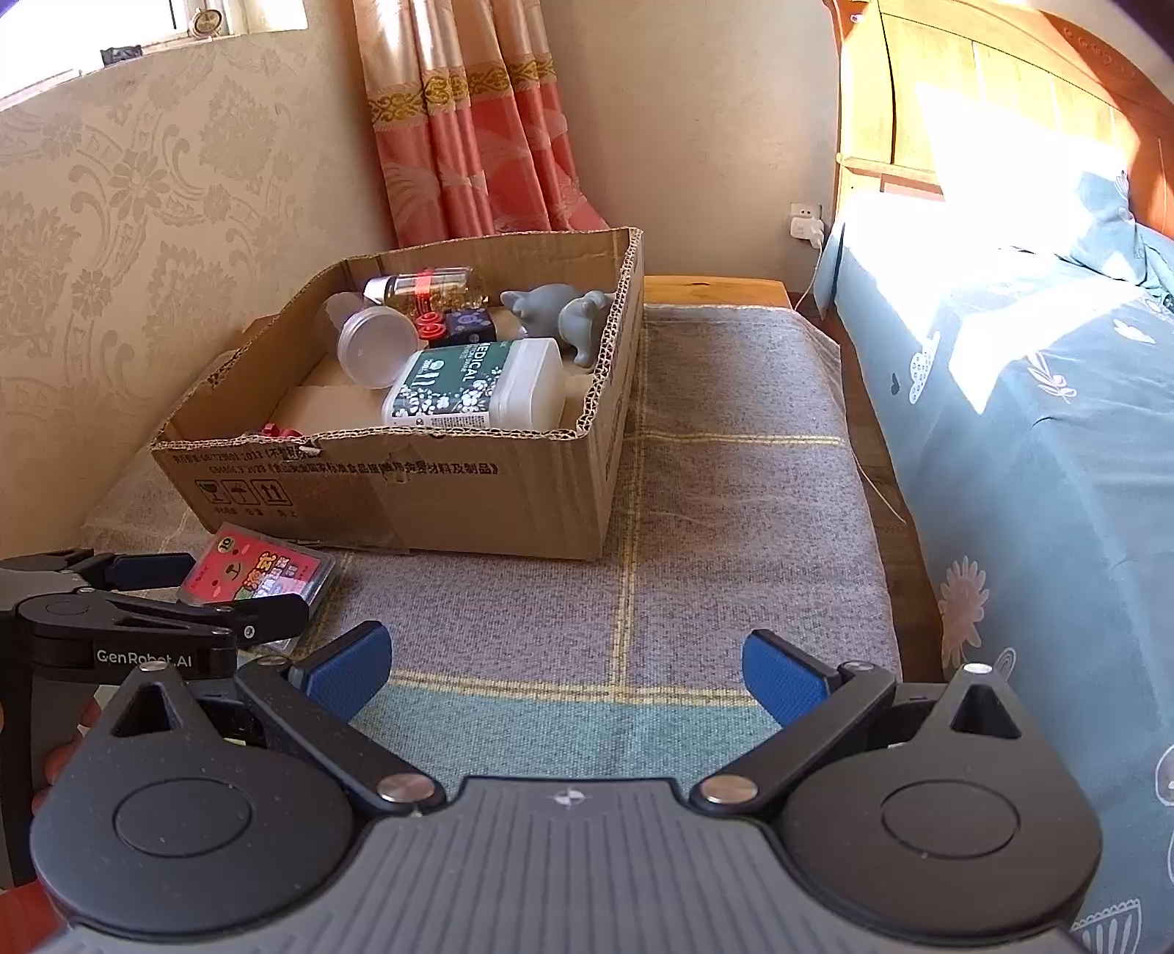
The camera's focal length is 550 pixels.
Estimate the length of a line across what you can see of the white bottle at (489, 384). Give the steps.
Physical size ~ 9.1 cm
Endpoints: (393, 384), (564, 384)
Size in pixels = 564 - 393 = 171 px
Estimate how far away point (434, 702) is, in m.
0.215
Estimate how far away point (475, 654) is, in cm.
22.9
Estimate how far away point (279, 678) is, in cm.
7.9
